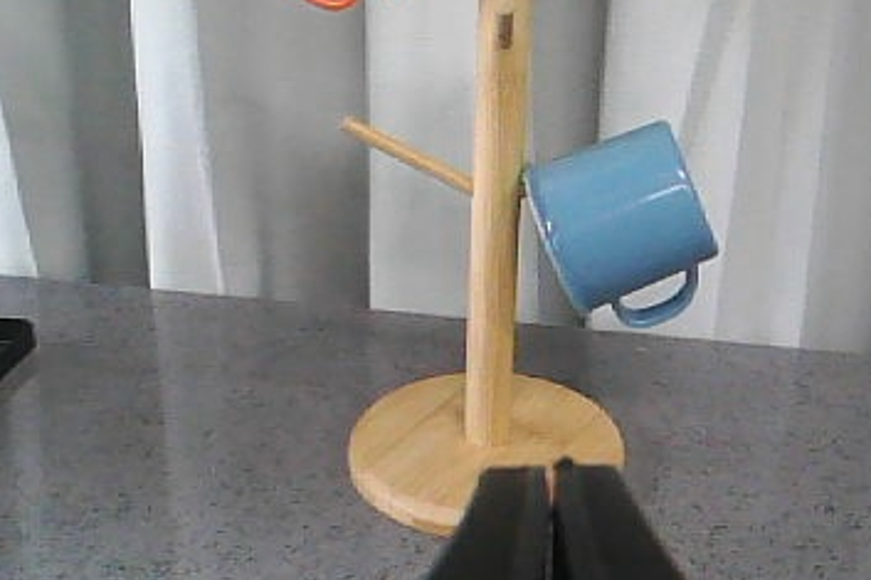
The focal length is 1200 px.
(1) If I pad the canvas so the blue mug ends up centred, which side needs the extra padding, right or left?
Solution: right
(2) To set a cup down as far from the blue mug as possible, which side of the image should it go on, left or right?
Solution: left
